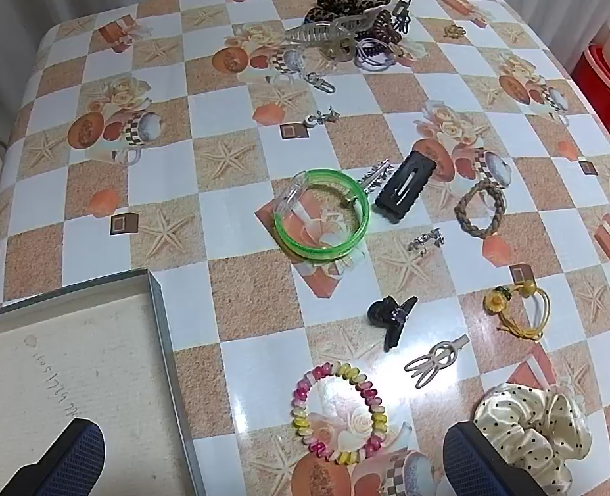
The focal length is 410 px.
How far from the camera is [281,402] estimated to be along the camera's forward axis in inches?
10.59

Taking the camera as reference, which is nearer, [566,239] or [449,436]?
[449,436]

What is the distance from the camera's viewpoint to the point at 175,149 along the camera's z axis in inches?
14.28

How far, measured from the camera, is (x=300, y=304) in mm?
303

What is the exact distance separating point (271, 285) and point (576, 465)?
1.009ft

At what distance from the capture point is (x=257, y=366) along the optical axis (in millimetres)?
279

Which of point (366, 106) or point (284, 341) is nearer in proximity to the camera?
point (284, 341)

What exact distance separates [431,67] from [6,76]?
0.804 metres

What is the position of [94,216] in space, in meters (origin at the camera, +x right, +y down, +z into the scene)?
(-0.183, -0.033, 0.323)

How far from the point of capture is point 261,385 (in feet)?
0.896

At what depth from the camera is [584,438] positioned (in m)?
0.220

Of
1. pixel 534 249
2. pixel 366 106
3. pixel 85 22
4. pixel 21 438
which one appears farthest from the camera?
pixel 85 22

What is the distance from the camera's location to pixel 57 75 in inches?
16.23

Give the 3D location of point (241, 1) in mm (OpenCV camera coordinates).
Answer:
(-80, -353, 495)

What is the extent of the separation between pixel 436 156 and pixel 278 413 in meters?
0.277

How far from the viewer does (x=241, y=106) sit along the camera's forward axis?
1.284ft

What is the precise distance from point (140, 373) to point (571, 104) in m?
0.594

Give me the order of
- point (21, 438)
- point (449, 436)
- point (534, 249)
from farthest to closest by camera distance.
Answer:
point (534, 249), point (21, 438), point (449, 436)

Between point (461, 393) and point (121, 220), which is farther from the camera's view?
point (121, 220)

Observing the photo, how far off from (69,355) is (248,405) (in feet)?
0.473

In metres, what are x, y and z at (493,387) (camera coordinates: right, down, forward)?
(0.149, 0.103, 0.278)

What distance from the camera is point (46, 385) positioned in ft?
0.822

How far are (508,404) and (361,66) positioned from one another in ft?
1.237
